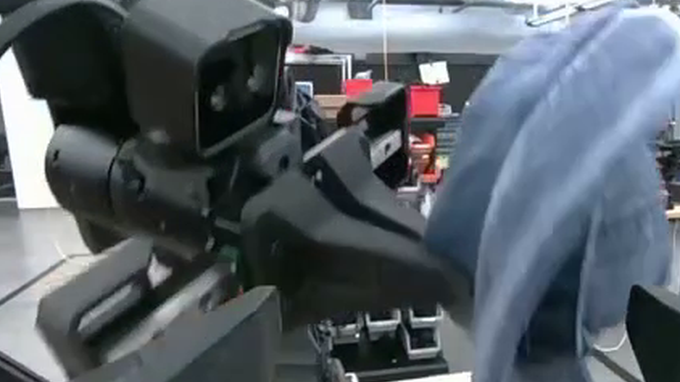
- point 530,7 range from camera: 16.4ft.
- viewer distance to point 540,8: 16.4ft.
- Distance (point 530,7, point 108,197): 18.0ft.
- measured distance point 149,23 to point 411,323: 7.3ft.
